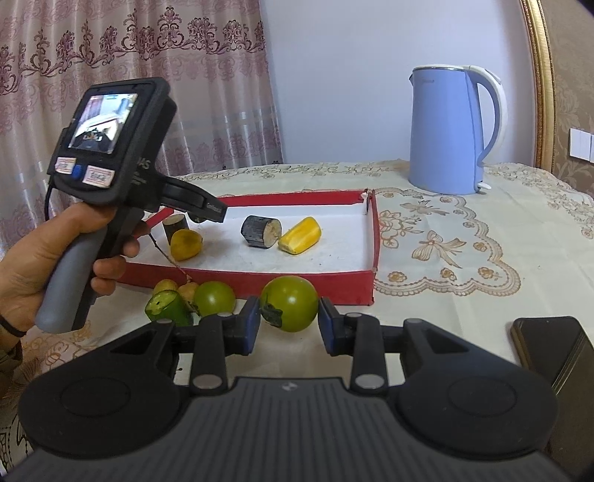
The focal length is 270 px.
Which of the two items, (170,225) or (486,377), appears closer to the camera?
(486,377)

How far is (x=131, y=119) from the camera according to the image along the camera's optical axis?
139 mm

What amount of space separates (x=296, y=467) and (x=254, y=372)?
153mm

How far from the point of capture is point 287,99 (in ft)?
4.374

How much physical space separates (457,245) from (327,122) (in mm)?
1153

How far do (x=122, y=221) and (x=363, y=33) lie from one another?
129.3 centimetres

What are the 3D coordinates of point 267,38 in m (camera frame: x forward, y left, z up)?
(1.211, 0.111, 1.054)

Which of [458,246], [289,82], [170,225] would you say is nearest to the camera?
[458,246]

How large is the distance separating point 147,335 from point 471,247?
325 millimetres

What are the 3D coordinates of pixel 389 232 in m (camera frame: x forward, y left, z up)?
(0.332, -0.127, 0.003)

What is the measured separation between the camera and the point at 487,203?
1.238ft

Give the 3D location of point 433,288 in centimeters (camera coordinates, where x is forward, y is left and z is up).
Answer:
(22.6, -13.2, -4.9)

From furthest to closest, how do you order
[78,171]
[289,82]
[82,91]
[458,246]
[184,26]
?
[289,82], [184,26], [82,91], [458,246], [78,171]

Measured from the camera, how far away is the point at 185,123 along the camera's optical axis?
1072 mm

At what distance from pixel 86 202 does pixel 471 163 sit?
53.0 cm

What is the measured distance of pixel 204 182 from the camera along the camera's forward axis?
26.97 inches

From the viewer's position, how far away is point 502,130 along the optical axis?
328 mm

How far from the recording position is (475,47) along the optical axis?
0.762m

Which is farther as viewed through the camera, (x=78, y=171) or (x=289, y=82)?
(x=289, y=82)

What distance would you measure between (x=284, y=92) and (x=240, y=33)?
1.353ft

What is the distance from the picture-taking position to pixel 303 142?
4.599ft

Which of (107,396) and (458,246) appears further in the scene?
(458,246)

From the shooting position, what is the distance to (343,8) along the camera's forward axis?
0.957 meters
